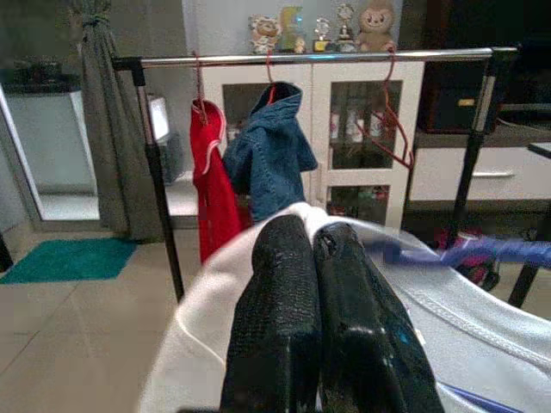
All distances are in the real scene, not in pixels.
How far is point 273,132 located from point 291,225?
559mm

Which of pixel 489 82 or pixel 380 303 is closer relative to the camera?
pixel 380 303

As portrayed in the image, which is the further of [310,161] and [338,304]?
[310,161]

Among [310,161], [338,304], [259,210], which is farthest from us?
[310,161]

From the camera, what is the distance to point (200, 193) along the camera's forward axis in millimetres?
680

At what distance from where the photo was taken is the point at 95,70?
1252mm

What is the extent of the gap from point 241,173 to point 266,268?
569mm

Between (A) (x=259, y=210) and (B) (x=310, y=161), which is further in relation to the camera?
(B) (x=310, y=161)

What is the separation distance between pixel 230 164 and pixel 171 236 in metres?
0.29

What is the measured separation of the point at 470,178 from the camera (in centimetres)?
78.8

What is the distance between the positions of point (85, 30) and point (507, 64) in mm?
1309

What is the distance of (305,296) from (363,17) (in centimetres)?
135.7

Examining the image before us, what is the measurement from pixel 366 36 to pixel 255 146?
2.880ft

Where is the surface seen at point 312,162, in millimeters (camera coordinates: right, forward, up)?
(83, 854, 106)

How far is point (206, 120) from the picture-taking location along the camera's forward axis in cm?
77.1

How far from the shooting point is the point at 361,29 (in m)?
1.23

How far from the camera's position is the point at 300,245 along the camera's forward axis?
0.08 meters

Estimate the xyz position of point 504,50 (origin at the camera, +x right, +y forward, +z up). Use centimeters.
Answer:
(44.9, 69.1, 31.0)

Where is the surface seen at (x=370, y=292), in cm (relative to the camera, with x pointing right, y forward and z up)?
(1.7, 6.5, -1.6)

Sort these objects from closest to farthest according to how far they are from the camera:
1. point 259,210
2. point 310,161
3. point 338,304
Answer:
point 338,304 < point 259,210 < point 310,161

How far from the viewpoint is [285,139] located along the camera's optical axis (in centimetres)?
67.5

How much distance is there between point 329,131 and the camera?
111.2 cm

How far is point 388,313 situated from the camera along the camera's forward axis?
0.06 meters
